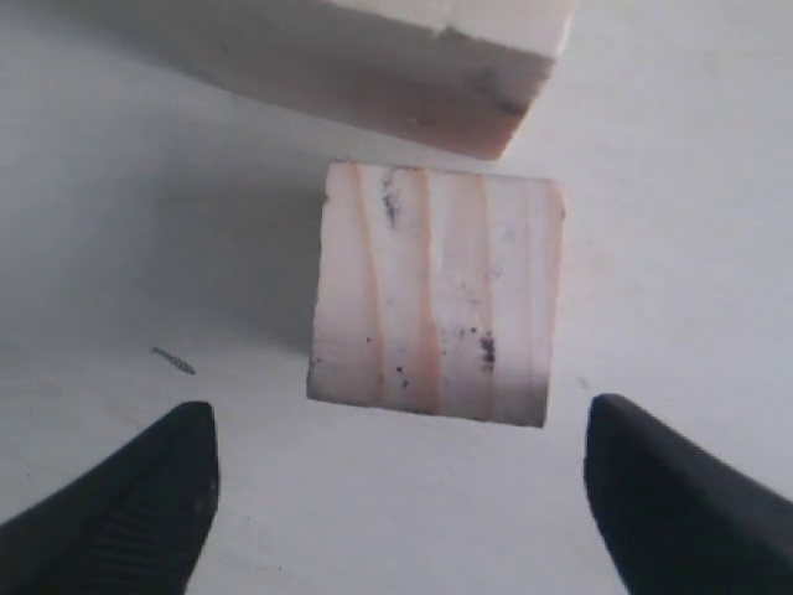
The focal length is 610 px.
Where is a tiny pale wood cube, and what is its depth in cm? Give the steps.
Position in the image: (436, 312)
Edges: (425, 413), (448, 172)
Size in the image = sqrt((448 - 425)**2 + (413 - 172)**2) = 242 px
Real size ~ 4.9 cm
Depth = focal length * real size / size in the image = 610 * 4.9 / 242 = 12.4 cm
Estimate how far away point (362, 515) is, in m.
0.175
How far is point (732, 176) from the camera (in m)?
0.170
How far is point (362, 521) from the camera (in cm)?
17.5
